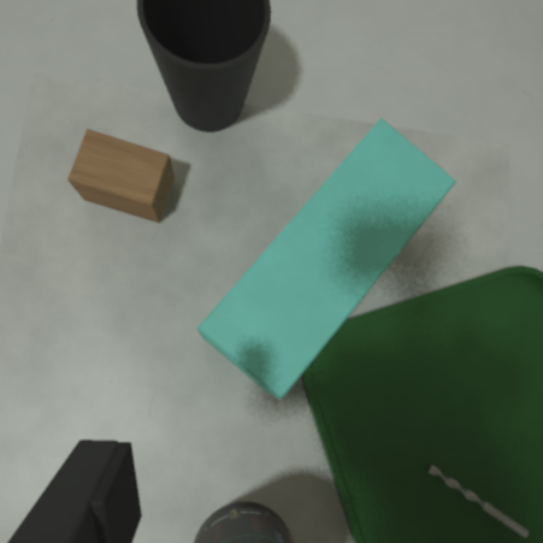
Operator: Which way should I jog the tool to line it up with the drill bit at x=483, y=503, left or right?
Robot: right
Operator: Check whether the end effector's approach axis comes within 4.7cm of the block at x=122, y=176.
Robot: no
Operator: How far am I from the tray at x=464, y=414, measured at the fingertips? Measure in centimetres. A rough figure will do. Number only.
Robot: 24
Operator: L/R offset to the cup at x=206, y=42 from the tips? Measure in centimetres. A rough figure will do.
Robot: 7 to the left
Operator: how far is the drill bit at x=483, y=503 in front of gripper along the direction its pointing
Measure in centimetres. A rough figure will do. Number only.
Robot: 16
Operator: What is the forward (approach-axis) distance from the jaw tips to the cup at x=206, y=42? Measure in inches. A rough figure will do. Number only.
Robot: 10
